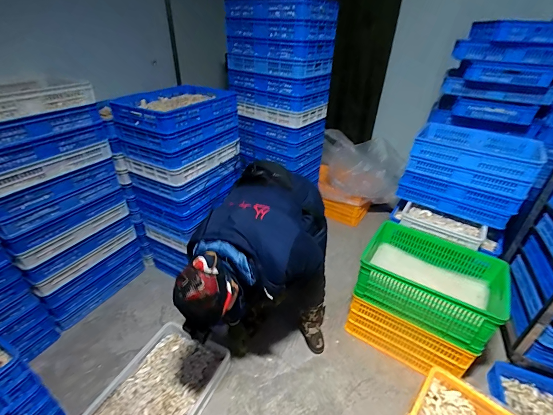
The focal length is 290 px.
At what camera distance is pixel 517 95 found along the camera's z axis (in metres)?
1.719

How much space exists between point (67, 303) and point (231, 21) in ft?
6.199

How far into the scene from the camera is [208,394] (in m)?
1.367

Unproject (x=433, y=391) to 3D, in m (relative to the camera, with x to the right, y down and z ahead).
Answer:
(0.653, 0.765, 1.195)

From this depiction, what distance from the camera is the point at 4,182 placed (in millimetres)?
1171

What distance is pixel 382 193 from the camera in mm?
2533

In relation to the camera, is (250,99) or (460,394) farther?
(250,99)

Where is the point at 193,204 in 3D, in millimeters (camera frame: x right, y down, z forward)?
(-497, -18, 1714)

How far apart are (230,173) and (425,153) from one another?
1.179 meters

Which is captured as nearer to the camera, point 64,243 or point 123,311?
point 64,243

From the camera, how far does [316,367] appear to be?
5.027ft

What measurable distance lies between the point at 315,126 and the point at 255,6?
2.609 ft

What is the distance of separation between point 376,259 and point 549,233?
2.935 ft

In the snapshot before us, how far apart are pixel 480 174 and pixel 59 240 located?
7.261 ft

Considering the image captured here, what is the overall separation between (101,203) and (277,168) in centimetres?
109.4

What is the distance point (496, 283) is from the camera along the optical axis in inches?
57.30

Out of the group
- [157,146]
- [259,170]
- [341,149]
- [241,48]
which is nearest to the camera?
[259,170]

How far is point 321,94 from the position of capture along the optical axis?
6.242ft

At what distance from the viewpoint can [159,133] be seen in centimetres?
139.0

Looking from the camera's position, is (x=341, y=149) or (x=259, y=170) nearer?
(x=259, y=170)

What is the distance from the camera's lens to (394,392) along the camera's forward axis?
142.8cm

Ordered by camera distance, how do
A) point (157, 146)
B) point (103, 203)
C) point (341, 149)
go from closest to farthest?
point (157, 146) → point (103, 203) → point (341, 149)

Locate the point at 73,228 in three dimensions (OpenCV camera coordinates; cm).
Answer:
(-106.8, 11.2, 150.6)
